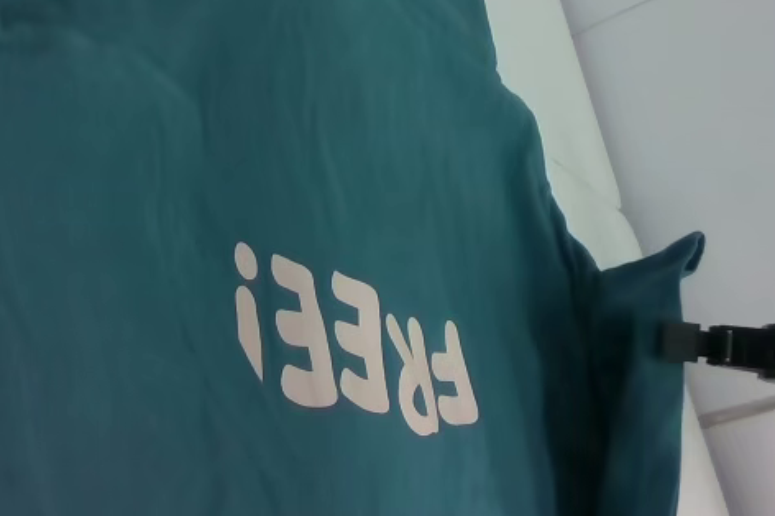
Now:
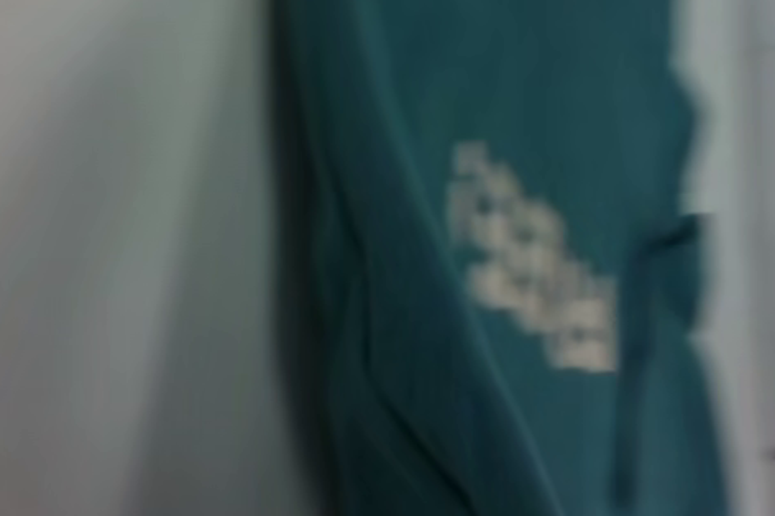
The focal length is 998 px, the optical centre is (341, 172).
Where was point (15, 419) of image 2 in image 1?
out of view
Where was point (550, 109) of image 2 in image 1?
[348, 171]
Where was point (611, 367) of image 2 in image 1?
[476, 415]
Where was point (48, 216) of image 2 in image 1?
out of view
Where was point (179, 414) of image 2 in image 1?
out of view
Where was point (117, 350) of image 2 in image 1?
out of view
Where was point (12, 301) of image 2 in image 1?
out of view
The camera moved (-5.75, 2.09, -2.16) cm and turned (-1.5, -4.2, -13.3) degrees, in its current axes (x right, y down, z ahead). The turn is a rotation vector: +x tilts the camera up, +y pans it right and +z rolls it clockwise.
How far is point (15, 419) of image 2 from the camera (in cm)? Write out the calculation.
In image 1: out of view, so can't triangulate
Depth ≈ 17.8 cm
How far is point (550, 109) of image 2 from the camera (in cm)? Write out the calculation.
In image 1: (348, 171)
Lens distortion: small
Without the rotation = (348, 171) rotated by (1.5, 4.2, 13.3) degrees = (424, 155)
Disparity in x = 424 - 550 = -126 px
Pixels from centre = 424 - 341 = 83 px
Depth = (focal length · move right - pixels from centre · move ahead) / disparity = (998 · (-5.75) - 83 · (-2.16)) / (-126) = (-5738.5 - (-179.28)) / (-126) = -5559.22 / (-126) = 44.1 cm
